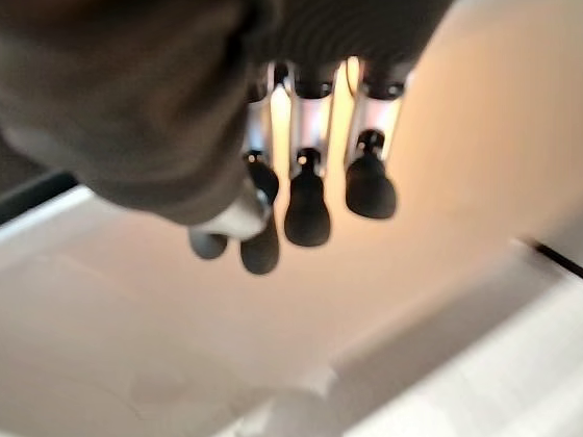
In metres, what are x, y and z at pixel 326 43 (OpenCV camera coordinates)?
(0.007, -0.036, 0.072)

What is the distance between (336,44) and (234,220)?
0.175 ft

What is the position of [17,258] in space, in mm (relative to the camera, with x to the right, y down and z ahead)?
(-153, 22, 170)

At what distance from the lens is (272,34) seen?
66 mm

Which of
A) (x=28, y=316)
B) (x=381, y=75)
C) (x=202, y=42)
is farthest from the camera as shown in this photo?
(x=28, y=316)

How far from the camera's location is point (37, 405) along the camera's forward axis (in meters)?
0.20

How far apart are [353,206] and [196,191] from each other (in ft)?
0.22

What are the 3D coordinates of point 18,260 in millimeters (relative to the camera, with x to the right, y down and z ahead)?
(-153, 23, 171)

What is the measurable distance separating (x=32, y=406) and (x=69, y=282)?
104mm

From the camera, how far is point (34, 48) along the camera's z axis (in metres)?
0.04

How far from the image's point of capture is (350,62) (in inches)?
5.84

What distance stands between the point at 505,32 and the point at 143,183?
0.25 meters

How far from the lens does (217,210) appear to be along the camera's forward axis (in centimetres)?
8.6

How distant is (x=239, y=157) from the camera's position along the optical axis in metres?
0.08

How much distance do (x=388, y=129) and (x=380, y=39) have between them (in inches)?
2.14

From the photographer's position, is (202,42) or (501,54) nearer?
(202,42)

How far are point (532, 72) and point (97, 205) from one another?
295mm

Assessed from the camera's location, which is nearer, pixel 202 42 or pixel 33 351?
pixel 202 42

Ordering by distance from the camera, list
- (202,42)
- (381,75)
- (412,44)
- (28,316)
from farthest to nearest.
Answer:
(28,316) → (381,75) → (412,44) → (202,42)

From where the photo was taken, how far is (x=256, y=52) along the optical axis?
0.07 m

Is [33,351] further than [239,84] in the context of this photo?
Yes

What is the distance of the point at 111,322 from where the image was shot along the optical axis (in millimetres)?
204

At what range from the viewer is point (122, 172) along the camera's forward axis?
6.1 centimetres
